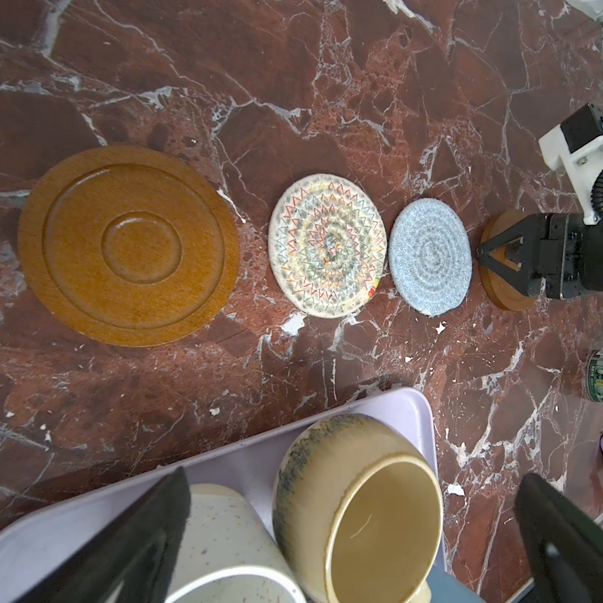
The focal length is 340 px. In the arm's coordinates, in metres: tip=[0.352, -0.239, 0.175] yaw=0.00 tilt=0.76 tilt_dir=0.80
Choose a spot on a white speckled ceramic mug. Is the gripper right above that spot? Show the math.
White speckled ceramic mug: at (230, 566)
Spot straight below the gripper: (221, 390)
Error right in the image ≈ -0.016 m (as if seen from straight overhead; perspective puts the point's pixel right of the landing spot)
Error up in the image ≈ -0.051 m
Image right, in the arm's axes = (cos(yaw), sin(yaw)) = (cos(0.00), sin(0.00)) = (1.000, 0.000)
Image up, in the arm's axes = (-sin(yaw), cos(yaw)) = (0.000, 1.000)
Move = error right × image right + error up × image up = -0.016 × (1.000, 0.000) + (-0.051) × (0.000, 1.000) = (-0.016, -0.051) m
Target = tip + move = (0.352, -0.239) + (-0.016, -0.051) = (0.336, -0.290) m
Length of the move = √((-0.016)² + (-0.051)²) = 0.053 m
Lined up (within 0.02 m)? 0.053 ≥ 0.02, so no
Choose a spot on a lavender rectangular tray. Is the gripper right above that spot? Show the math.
Lavender rectangular tray: at (39, 541)
Spot straight below the gripper: (221, 390)
Error right in the image ≈ -0.091 m
Error up in the image ≈ -0.063 m
Image right, in the arm's axes = (cos(yaw), sin(yaw)) = (cos(0.00), sin(0.00)) = (1.000, 0.000)
Image up, in the arm's axes = (-sin(yaw), cos(yaw)) = (0.000, 1.000)
Move = error right × image right + error up × image up = -0.091 × (1.000, 0.000) + (-0.063) × (0.000, 1.000) = (-0.091, -0.063) m
Target = tip + move = (0.352, -0.239) + (-0.091, -0.063) = (0.261, -0.302) m
Length of the move = √((-0.091)² + (-0.063)²) = 0.111 m
Lined up (within 0.02 m)? 0.111 ≥ 0.02, so no
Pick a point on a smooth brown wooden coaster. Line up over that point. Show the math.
Smooth brown wooden coaster: at (126, 229)
Spot straight below the gripper: (221, 390)
Error right in the image ≈ -0.056 m
Error up in the image ≈ 0.095 m
Image right, in the arm's axes = (cos(yaw), sin(yaw)) = (cos(0.00), sin(0.00)) = (1.000, 0.000)
Image up, in the arm's axes = (-sin(yaw), cos(yaw)) = (0.000, 1.000)
Move = error right × image right + error up × image up = -0.056 × (1.000, 0.000) + 0.095 × (0.000, 1.000) = (-0.056, 0.095) m
Target = tip + move = (0.352, -0.239) + (-0.056, 0.095) = (0.296, -0.144) m
Length of the move = √((-0.056)² + 0.095²) = 0.110 m
Lined up already (within 0.02 m)? 0.110 ≥ 0.02, so no
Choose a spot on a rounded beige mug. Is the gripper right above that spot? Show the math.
Rounded beige mug: at (358, 560)
Spot straight below the gripper: (221, 390)
Error right in the image ≈ 0.074 m
Error up in the image ≈ -0.101 m
Image right, in the arm's axes = (cos(yaw), sin(yaw)) = (cos(0.00), sin(0.00)) = (1.000, 0.000)
Image up, in the arm's axes = (-sin(yaw), cos(yaw)) = (0.000, 1.000)
Move = error right × image right + error up × image up = 0.074 × (1.000, 0.000) + (-0.101) × (0.000, 1.000) = (0.074, -0.101) m
Target = tip + move = (0.352, -0.239) + (0.074, -0.101) = (0.426, -0.340) m
Length of the move = √(0.074² + (-0.101)²) = 0.125 m
Lined up (within 0.02 m)? 0.125 ≥ 0.02, so no
